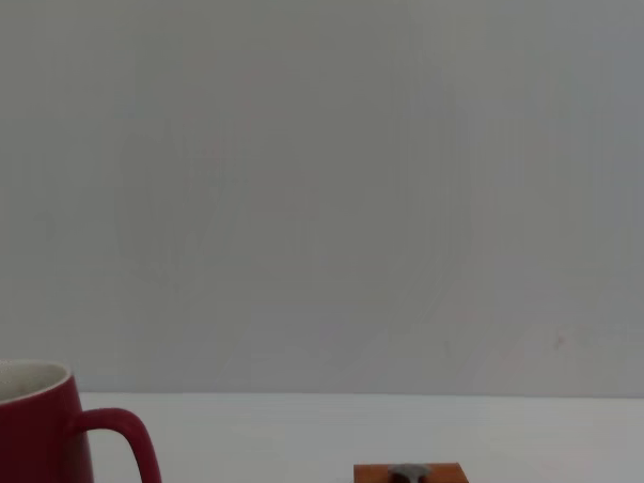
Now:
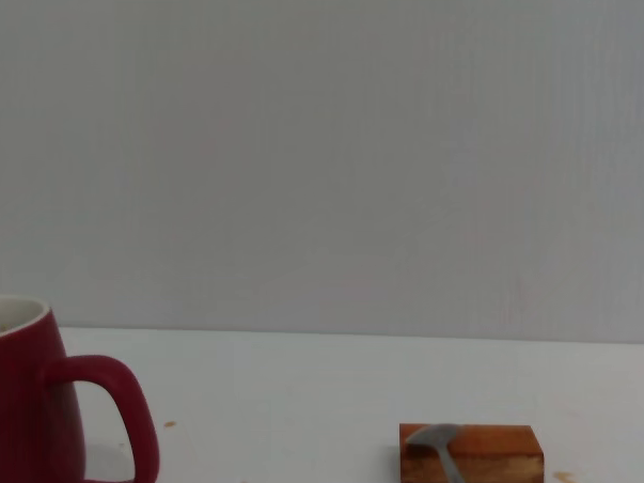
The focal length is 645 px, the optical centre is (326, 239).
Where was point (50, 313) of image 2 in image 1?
[72, 376]
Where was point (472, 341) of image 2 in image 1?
[410, 394]
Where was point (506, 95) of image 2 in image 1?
[434, 187]
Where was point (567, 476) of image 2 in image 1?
out of view
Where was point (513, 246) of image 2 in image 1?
[442, 311]
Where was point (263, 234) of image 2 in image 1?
[227, 302]
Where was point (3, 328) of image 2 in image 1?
[24, 388]
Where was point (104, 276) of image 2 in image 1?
[76, 341]
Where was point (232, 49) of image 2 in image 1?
[204, 143]
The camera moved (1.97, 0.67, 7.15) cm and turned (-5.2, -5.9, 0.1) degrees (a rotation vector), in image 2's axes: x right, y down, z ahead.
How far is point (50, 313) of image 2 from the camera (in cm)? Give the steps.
Match in image 1: (72, 376)
Lens distortion: small
Corrected for the turn = (72, 376) rotated by (5.2, 5.9, -0.1) degrees = (149, 313)
Disparity in x = 149 - 50 = 99 px
Pixels from centre = 149 - 326 = -177 px
Depth = (focal length * move right - pixels from centre * move ahead) / disparity = (645 * 1.97 - (-177) * 7.15) / 99 = (1270.65 - (-1265.55)) / 99 = 2536.2 / 99 = 25.6 cm
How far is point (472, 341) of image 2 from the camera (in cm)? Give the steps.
Match in image 1: (410, 394)
Lens distortion: small
Corrected for the turn = (410, 394) rotated by (5.2, 5.9, -0.1) degrees = (477, 335)
Disparity in y = 335 - 341 = -6 px, too small to triangulate
Estimated depth ~ 46.6 cm
